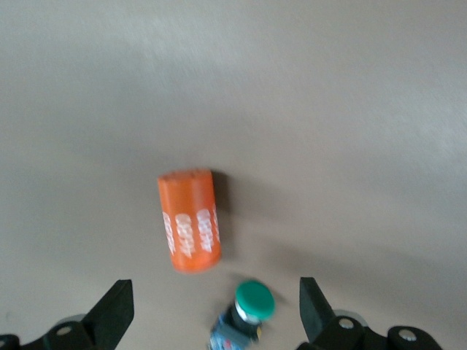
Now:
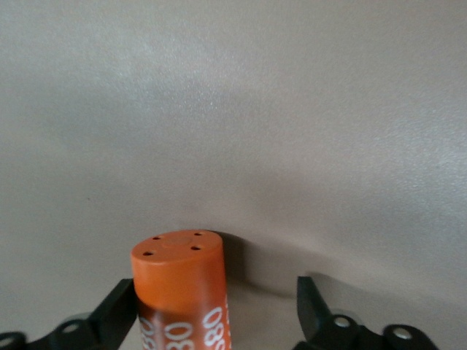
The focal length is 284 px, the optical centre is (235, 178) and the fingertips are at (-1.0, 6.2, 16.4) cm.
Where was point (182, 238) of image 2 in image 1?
[188, 170]
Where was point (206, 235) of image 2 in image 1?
[201, 170]
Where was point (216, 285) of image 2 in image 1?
[206, 197]
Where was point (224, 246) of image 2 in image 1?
[215, 177]
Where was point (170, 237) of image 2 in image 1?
[180, 171]
